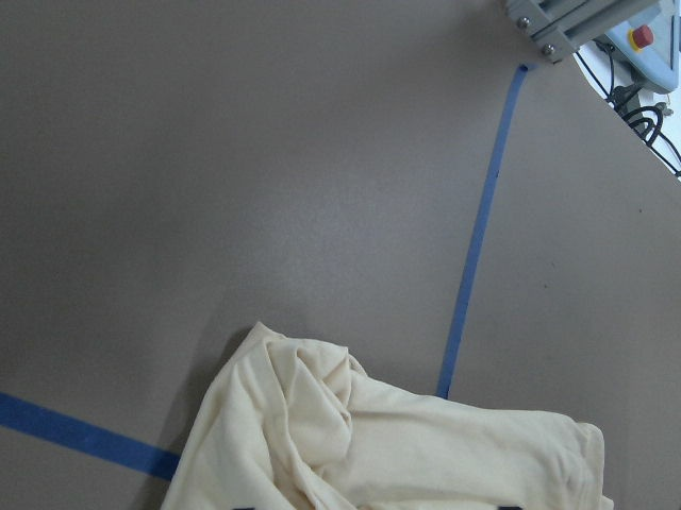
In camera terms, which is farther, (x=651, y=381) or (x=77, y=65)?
(x=651, y=381)

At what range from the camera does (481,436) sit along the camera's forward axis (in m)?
0.27

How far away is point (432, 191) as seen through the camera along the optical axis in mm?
310

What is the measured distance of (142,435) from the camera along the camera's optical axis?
195mm

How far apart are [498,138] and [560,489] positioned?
23.5 cm

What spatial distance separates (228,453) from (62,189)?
4.88 inches

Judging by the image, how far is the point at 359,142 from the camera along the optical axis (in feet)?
0.93

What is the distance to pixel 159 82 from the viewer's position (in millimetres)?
225

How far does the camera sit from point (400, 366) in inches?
10.68

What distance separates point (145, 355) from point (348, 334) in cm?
10.0

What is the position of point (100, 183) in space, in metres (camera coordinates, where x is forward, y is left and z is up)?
(0.204, 0.099, 0.031)

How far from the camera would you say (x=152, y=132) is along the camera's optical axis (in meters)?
0.22

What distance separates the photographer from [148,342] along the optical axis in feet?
0.66

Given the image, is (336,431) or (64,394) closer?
(64,394)

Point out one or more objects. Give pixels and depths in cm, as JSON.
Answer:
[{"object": "shirt", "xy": [374, 445], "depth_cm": 23.6}]

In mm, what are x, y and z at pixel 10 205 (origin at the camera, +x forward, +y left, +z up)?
(185, 124, 20)

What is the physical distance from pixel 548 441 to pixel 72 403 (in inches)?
10.07

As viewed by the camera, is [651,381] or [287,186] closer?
[287,186]
